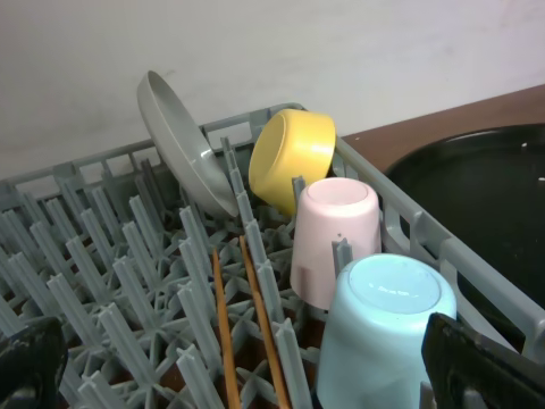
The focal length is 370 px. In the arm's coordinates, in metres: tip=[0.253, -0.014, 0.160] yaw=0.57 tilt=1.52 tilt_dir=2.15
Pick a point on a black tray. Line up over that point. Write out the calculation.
Black tray: pixel (530, 220)
Where the gripper would land: below the image
Gap right in the image ≈ 0.241 m
Gap up in the image ≈ 0.230 m
Image right, in the arm's axes = (cos(yaw), sin(yaw)) = (cos(0.57), sin(0.57)) = (0.842, 0.540)
Image up, in the arm's axes = (-sin(yaw), cos(yaw)) = (-0.540, 0.842)
Move = gap right · image right + gap up · image up = 0.241 · (0.842, 0.540) + 0.230 · (-0.540, 0.842) = (0.079, 0.324) m
New position = tip + move = (0.253, -0.014) + (0.079, 0.324) = (0.332, 0.310) m
Distance to move = √(0.079² + 0.324²) = 0.333 m
Lined up to begin with (within 0.02 m)? 0.333 ≥ 0.02, so no
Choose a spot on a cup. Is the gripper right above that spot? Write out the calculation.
Cup: pixel (338, 215)
Where the gripper would land: below the image
Gap right in the image ≈ 0.050 m
Gap up in the image ≈ 0.151 m
Image right, in the arm's axes = (cos(yaw), sin(yaw)) = (cos(0.57), sin(0.57)) = (0.842, 0.540)
Image up, in the arm's axes = (-sin(yaw), cos(yaw)) = (-0.540, 0.842)
Move = gap right · image right + gap up · image up = 0.050 · (0.842, 0.540) + 0.151 · (-0.540, 0.842) = (-0.039, 0.154) m
New position = tip + move = (0.253, -0.014) + (-0.039, 0.154) = (0.214, 0.140) m
Distance to move = √((-0.039)² + 0.154²) = 0.159 m
Lined up (within 0.02 m)? 0.159 ≥ 0.02, so no
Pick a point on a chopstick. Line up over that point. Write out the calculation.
Chopstick: pixel (275, 378)
Where the gripper would land: below the image
Gap right in the image ≈ -0.012 m
Gap up in the image ≈ 0.089 m
Image right, in the arm's axes = (cos(yaw), sin(yaw)) = (cos(0.57), sin(0.57)) = (0.842, 0.540)
Image up, in the arm's axes = (-sin(yaw), cos(yaw)) = (-0.540, 0.842)
Move = gap right · image right + gap up · image up = -0.012 · (0.842, 0.540) + 0.089 · (-0.540, 0.842) = (-0.058, 0.068) m
New position = tip + move = (0.253, -0.014) + (-0.058, 0.068) = (0.195, 0.054) m
Distance to move = √((-0.058)² + 0.068²) = 0.089 m
Lined up to begin with (within 0.02 m)? 0.089 ≥ 0.02, so no
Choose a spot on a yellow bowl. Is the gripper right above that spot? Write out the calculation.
Yellow bowl: pixel (293, 152)
Where the gripper would land: below the image
Gap right in the image ≈ 0.032 m
Gap up in the image ≈ 0.267 m
Image right, in the arm's axes = (cos(yaw), sin(yaw)) = (cos(0.57), sin(0.57)) = (0.842, 0.540)
Image up, in the arm's axes = (-sin(yaw), cos(yaw)) = (-0.540, 0.842)
Move = gap right · image right + gap up · image up = 0.032 · (0.842, 0.540) + 0.267 · (-0.540, 0.842) = (-0.117, 0.242) m
New position = tip + move = (0.253, -0.014) + (-0.117, 0.242) = (0.136, 0.228) m
Distance to move = √((-0.117)² + 0.242²) = 0.269 m
Lined up (within 0.02 m)? 0.269 ≥ 0.02, so no
